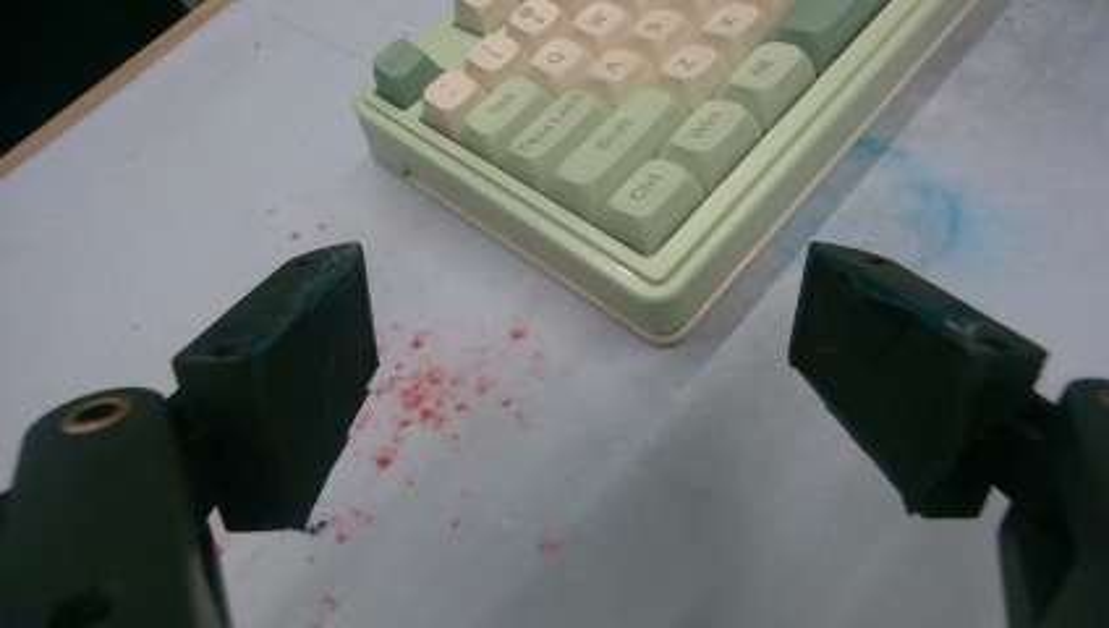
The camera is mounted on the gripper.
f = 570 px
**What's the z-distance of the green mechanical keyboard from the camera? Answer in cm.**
14.6

